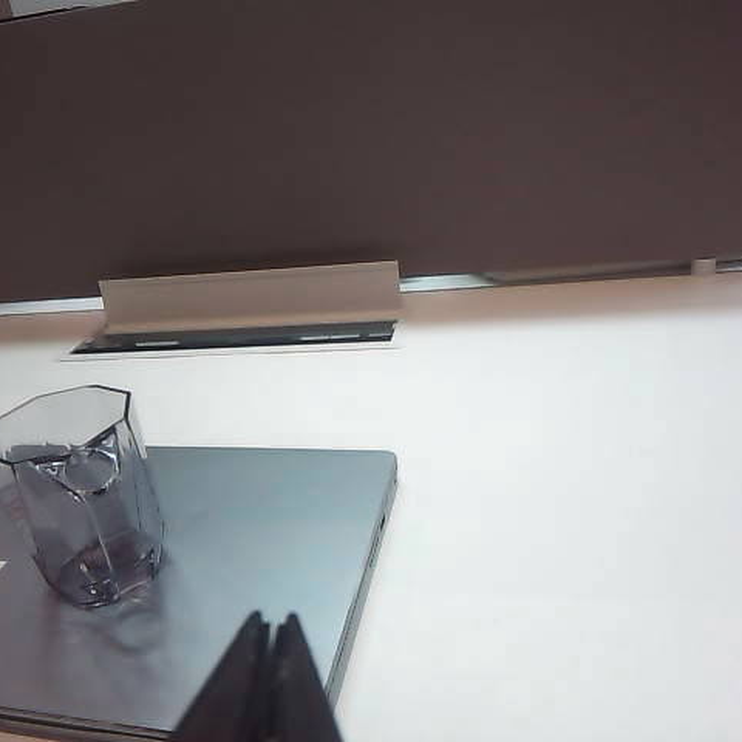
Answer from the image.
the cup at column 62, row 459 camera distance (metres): 0.343
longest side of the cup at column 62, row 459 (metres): 0.122
